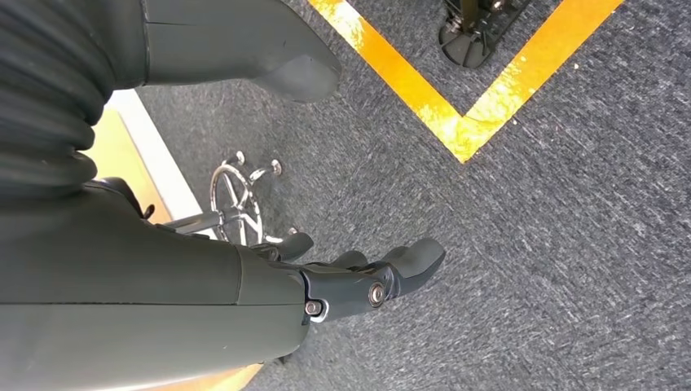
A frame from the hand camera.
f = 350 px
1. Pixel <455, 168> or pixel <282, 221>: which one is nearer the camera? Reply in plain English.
Closer: pixel <455, 168>
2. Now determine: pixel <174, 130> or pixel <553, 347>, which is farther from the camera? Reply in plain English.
That would be pixel <174, 130>.
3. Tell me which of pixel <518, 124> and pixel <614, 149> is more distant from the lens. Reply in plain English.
Looks like pixel <518, 124>.
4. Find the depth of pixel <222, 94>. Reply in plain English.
It's about 114.6 centimetres away.
